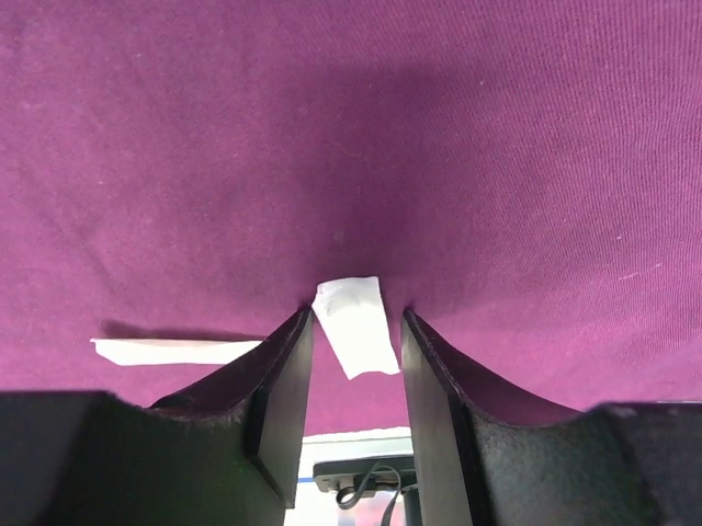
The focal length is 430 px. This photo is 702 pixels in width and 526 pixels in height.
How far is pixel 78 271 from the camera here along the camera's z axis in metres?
0.122

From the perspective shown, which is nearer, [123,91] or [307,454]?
[123,91]

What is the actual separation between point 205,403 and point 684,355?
0.213m

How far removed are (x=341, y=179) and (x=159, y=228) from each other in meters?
0.049

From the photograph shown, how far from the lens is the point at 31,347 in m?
0.154

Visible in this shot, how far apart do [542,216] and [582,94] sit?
35mm

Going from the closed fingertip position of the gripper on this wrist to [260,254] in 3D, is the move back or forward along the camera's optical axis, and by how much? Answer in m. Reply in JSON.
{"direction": "back", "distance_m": 0.029}

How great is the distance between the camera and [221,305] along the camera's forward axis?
0.139 meters

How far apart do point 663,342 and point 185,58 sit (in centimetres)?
20.4

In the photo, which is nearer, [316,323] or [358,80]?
[358,80]

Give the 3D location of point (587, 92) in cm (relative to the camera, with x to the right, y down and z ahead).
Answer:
(4.6, -3.6, 8.6)

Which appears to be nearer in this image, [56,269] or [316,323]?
[56,269]

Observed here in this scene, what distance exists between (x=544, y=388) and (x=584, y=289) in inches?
3.51

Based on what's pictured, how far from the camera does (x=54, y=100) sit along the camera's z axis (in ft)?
0.265

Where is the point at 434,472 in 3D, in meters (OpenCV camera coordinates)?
(0.015, 0.041, 0.086)

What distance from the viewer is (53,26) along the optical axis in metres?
0.071

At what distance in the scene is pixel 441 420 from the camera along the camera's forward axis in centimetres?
7.9

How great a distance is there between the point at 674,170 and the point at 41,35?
0.442ft

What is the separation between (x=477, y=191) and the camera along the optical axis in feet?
0.347

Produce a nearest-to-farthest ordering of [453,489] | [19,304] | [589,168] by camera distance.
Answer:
[453,489], [589,168], [19,304]

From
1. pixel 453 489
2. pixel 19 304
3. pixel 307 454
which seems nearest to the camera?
pixel 453 489

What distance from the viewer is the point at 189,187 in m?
0.100

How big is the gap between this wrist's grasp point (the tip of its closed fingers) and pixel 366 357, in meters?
0.028

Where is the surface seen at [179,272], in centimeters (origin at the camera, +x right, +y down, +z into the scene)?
(-5.2, 0.1, 12.4)

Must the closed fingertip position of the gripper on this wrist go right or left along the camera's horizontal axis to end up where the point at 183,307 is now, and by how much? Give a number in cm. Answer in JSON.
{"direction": "left", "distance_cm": 5.5}

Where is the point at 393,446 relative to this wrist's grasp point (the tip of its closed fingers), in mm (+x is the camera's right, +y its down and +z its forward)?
(25, 109, 160)

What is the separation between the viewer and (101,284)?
0.127m
